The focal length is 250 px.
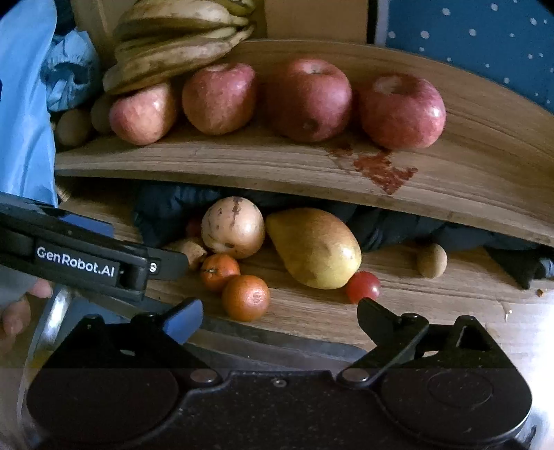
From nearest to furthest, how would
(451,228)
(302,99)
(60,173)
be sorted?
(302,99), (451,228), (60,173)

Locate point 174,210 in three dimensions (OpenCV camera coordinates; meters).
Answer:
(-0.089, -0.025, 0.215)

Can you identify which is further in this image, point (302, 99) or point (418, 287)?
point (418, 287)

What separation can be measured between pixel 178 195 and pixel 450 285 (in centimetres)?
24.2

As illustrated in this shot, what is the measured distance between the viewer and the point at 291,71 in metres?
0.156

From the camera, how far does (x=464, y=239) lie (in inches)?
7.15

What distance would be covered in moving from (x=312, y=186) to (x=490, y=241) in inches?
6.80

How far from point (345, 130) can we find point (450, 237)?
0.125m

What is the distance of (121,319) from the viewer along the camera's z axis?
18.4 centimetres

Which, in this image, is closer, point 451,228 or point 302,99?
point 302,99

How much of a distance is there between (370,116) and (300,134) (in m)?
0.052

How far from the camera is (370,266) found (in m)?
0.202

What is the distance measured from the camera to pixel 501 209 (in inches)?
5.67

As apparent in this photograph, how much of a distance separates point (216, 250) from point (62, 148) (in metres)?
0.266

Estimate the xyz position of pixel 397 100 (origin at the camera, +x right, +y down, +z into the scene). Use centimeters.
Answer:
(8.0, -9.3, 14.3)

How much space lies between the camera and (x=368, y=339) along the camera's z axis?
0.555ft

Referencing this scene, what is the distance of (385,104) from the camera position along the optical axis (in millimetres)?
147

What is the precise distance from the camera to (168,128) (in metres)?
0.207

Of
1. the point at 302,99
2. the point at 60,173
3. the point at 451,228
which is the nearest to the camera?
the point at 302,99

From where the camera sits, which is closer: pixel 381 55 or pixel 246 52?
pixel 381 55

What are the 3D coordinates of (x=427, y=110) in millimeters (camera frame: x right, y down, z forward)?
(100, -86, 137)

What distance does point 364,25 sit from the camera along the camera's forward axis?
15.3 cm

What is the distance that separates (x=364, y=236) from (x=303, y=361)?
0.105 metres
